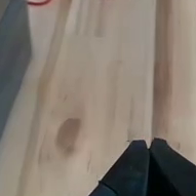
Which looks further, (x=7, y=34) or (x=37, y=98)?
(x=37, y=98)

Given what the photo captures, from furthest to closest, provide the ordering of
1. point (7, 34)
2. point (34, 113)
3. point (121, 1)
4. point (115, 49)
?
point (121, 1) → point (115, 49) → point (34, 113) → point (7, 34)

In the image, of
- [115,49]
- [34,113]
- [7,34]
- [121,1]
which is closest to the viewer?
[7,34]

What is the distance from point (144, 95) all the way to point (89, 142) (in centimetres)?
6.2

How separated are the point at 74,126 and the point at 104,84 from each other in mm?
47

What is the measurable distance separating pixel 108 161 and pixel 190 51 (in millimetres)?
134

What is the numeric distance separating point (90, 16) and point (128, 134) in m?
0.136

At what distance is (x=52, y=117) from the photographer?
0.893 feet

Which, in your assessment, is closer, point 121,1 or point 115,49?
point 115,49

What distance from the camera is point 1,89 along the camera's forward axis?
0.243 m

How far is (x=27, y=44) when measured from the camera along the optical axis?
0.947 ft

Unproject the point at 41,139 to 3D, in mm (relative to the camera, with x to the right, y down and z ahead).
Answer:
(-43, 32, 262)

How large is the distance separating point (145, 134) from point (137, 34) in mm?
109

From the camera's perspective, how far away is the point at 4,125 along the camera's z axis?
0.266 m

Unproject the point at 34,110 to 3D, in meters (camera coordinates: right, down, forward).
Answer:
(-0.051, 0.010, 0.276)

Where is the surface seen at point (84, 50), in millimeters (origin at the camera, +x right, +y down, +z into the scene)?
(-12, -44, 312)

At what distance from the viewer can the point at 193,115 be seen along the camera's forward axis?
271mm

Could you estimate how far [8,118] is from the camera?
0.891 feet

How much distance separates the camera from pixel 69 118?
0.892 feet

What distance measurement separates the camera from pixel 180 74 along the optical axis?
0.295 metres

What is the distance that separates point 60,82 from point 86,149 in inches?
2.67

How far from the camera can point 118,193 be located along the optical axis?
67mm

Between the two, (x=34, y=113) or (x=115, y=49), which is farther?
(x=115, y=49)
